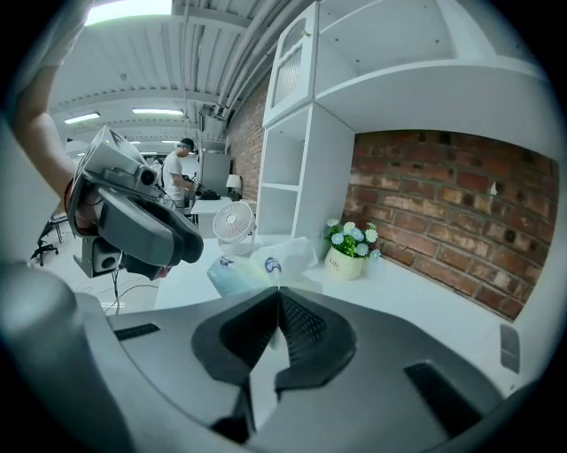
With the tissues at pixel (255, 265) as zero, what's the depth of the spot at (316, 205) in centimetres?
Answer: 26.6 cm
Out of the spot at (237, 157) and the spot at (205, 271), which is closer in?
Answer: The spot at (205, 271)
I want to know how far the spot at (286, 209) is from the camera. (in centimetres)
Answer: 67.2 cm
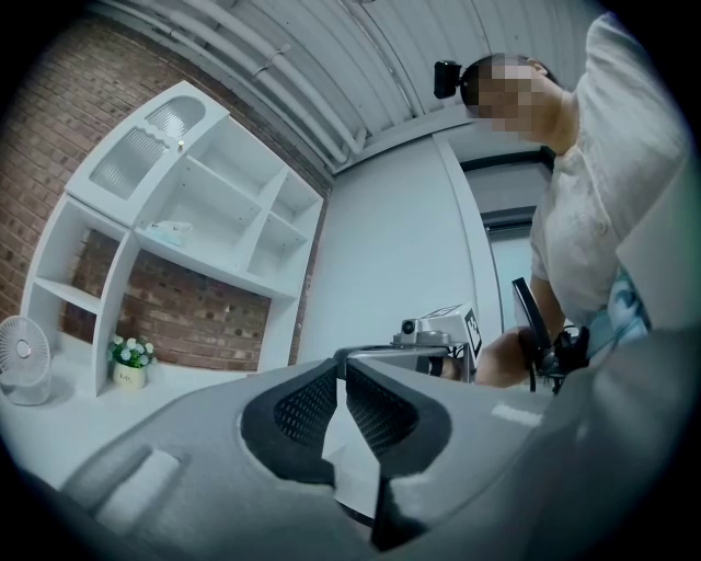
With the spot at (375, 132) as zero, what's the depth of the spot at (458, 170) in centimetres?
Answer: -46.7 cm
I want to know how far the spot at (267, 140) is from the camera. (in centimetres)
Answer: 100.1 cm
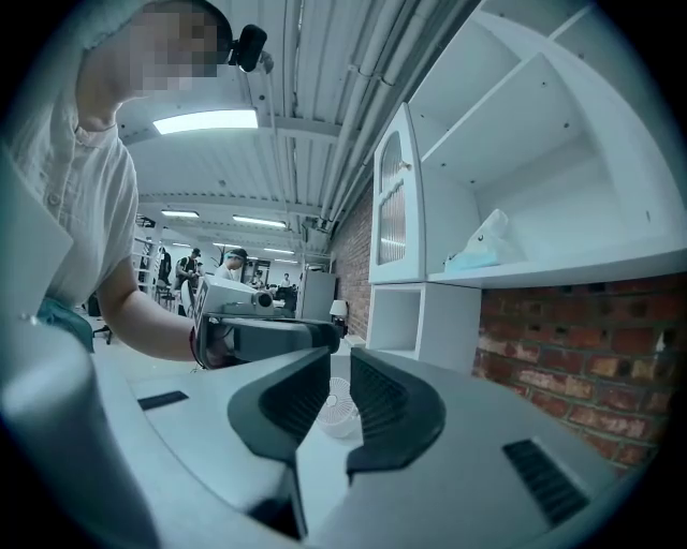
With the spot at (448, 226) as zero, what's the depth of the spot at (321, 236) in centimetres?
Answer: 345.4 cm
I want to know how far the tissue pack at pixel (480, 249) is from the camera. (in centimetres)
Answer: 22.2 cm
